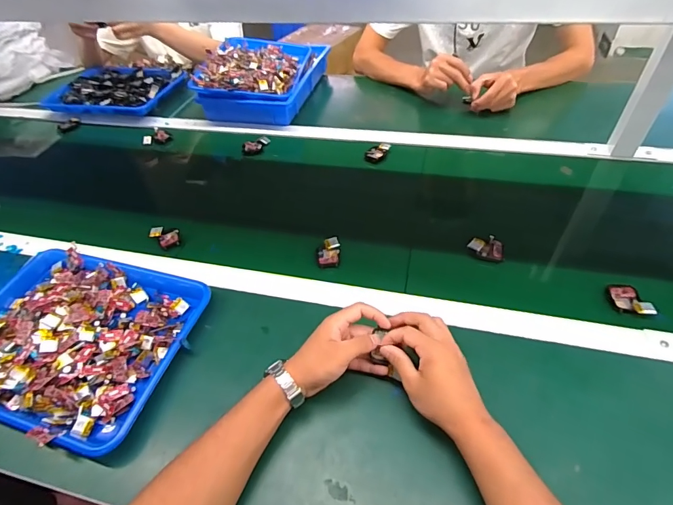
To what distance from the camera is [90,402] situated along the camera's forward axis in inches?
19.12

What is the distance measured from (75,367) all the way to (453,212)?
1042 mm

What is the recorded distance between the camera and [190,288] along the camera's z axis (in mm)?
594

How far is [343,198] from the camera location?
54.56 inches

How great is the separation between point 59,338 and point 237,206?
0.981 m

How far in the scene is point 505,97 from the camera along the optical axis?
0.846 meters

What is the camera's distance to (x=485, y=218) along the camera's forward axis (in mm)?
1224

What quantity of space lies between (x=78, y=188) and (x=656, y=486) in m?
1.981

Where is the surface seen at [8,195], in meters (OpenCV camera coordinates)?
(-1.153, -0.203, 1.371)

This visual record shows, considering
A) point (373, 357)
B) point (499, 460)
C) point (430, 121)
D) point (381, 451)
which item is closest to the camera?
point (499, 460)

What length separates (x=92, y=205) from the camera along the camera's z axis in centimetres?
181.5

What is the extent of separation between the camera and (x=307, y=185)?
4.571 feet

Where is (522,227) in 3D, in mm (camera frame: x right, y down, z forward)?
(550, -73, 1183)

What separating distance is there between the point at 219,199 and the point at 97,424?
3.483ft

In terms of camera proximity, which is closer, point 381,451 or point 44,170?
point 381,451

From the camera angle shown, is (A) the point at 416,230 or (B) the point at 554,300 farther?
(A) the point at 416,230

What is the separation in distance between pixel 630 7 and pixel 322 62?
0.830 metres

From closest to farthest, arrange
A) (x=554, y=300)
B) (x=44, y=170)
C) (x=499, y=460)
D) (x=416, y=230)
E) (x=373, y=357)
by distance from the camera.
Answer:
(x=499, y=460) < (x=373, y=357) < (x=554, y=300) < (x=416, y=230) < (x=44, y=170)

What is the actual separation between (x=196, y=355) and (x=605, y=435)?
0.491 m

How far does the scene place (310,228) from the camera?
144.5 centimetres

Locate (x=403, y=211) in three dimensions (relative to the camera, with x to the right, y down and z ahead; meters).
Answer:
(0.221, -0.136, 1.315)

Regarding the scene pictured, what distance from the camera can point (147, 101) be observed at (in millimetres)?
966

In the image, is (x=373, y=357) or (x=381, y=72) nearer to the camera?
(x=373, y=357)
